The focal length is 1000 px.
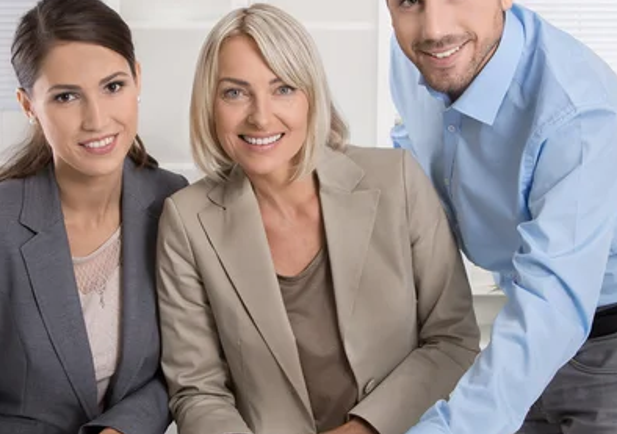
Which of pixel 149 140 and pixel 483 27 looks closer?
pixel 483 27

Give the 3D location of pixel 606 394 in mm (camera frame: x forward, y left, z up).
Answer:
(2053, -618, -366)

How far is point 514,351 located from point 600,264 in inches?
9.2

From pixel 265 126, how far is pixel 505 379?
63 cm

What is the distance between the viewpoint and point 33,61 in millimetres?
1868

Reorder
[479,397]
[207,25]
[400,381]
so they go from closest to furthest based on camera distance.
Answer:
[479,397]
[400,381]
[207,25]

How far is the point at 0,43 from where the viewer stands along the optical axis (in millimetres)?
4164

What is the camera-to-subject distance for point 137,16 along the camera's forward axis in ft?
12.4

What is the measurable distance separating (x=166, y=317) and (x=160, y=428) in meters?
0.21

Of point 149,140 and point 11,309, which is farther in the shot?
point 149,140

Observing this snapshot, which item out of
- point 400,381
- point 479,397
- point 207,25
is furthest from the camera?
point 207,25

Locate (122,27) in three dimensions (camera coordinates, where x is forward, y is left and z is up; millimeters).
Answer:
(1916, 350, 357)

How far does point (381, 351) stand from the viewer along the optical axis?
1.86 metres

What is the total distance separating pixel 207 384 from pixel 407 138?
80 centimetres

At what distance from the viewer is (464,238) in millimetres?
2071

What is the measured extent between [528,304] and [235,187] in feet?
2.11

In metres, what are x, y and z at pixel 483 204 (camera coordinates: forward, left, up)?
(1.97, -0.34, 0.02)

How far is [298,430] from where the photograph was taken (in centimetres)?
186

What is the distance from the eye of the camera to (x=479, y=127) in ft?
6.32

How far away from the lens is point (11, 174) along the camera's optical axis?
6.37 ft

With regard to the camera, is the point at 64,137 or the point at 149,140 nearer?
the point at 64,137

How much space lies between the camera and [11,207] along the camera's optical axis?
1.85 m

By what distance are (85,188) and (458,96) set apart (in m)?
0.73
